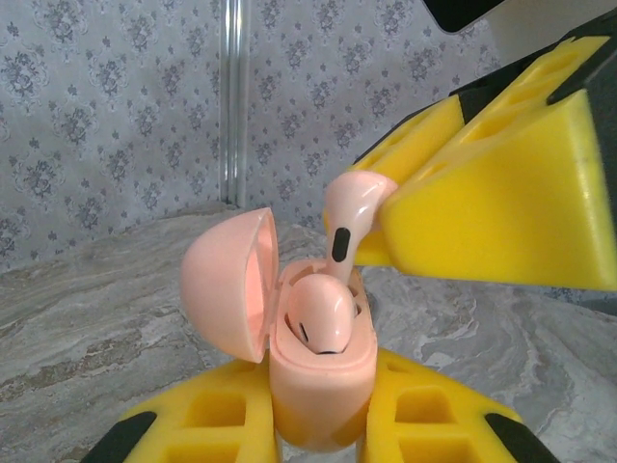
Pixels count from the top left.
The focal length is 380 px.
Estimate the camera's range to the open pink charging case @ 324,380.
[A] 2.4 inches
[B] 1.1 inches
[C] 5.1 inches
A
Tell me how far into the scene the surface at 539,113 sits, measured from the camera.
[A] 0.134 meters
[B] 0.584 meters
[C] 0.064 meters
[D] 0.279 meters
C
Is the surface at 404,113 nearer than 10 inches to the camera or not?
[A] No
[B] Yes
A
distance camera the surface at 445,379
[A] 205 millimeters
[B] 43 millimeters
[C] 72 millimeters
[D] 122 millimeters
C
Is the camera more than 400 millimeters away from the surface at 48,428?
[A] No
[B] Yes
A
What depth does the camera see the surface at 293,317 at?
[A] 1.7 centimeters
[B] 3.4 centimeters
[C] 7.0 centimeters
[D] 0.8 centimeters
C
